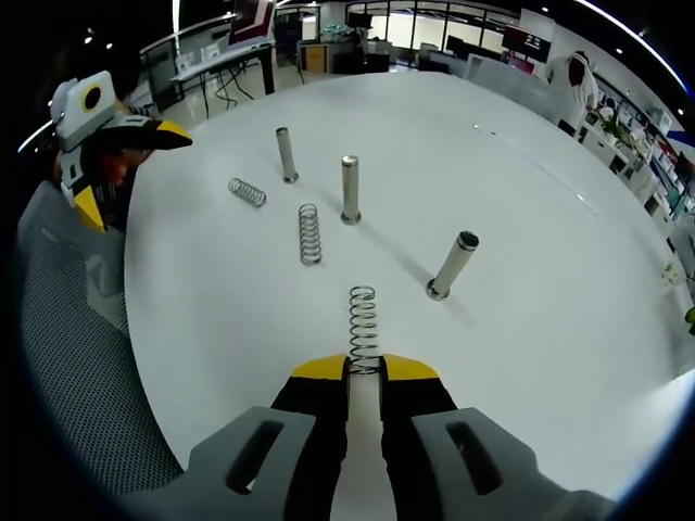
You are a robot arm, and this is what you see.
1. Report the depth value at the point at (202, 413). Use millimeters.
101 mm
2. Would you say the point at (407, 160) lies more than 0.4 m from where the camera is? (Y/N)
N
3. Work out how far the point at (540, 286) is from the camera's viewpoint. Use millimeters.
155 mm
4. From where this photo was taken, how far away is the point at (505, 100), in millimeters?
609 mm
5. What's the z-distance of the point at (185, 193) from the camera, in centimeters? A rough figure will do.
23 cm
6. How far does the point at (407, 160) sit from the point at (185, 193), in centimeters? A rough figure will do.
29 cm
